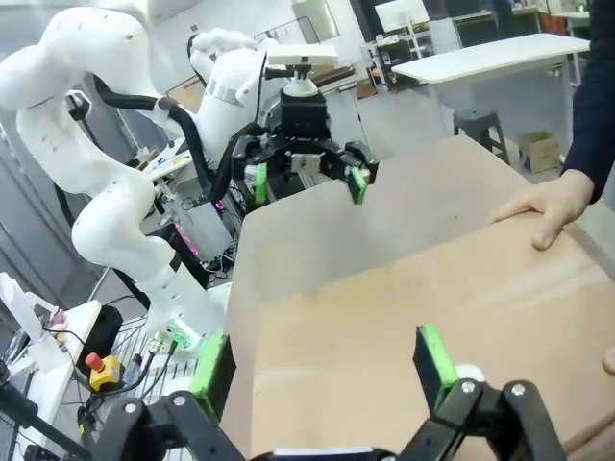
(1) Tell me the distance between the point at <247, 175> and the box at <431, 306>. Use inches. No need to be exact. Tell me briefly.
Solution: Close to 8 inches.
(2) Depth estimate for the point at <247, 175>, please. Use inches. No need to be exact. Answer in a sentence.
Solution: It's roughly 13 inches from the lens.
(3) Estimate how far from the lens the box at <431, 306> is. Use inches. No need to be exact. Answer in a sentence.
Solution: That's 12 inches.
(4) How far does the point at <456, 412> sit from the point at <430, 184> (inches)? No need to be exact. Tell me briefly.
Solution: Around 25 inches, point to point.
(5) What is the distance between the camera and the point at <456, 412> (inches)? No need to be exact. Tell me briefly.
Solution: Around 3 inches.
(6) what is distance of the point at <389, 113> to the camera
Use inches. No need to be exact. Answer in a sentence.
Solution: Its depth is about 134 inches.
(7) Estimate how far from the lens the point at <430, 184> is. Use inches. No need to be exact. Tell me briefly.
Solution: Somewhere near 26 inches.
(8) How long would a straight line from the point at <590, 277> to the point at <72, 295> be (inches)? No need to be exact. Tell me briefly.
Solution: Looks like 128 inches.
